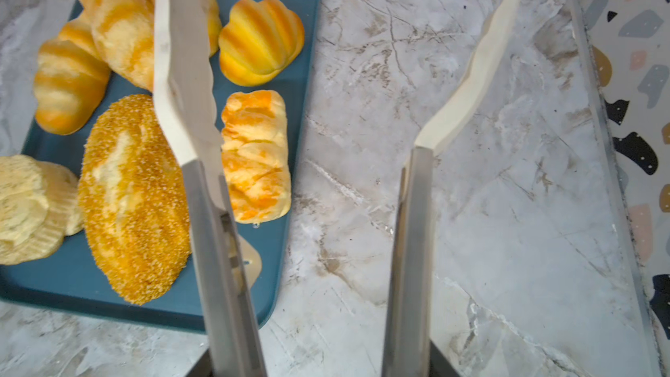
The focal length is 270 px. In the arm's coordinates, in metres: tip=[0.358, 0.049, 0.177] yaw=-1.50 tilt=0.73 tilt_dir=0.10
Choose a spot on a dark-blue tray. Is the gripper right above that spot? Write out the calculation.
Dark-blue tray: at (63, 282)
Going straight down, the gripper lands at: (324, 288)
Offset right in the picture ≈ -0.241 m
Offset up in the picture ≈ 0.008 m
Picture right, in the arm's axes = (cos(yaw), sin(yaw)) = (cos(-1.50), sin(-1.50)) = (0.071, -0.997)
Picture up, in the arm's axes = (-sin(yaw), cos(yaw)) = (0.997, 0.071)
Move = offset right × picture right + offset up × picture up = -0.241 × (0.071, -0.997) + 0.008 × (0.997, 0.071) = (-0.009, 0.241) m
New position = tip + move = (0.358, 0.049) + (-0.009, 0.241) = (0.349, 0.290) m
Length of the move = √((-0.009)² + 0.241²) = 0.241 m
Lined up (within 0.02 m)? 0.241 ≥ 0.02, so no
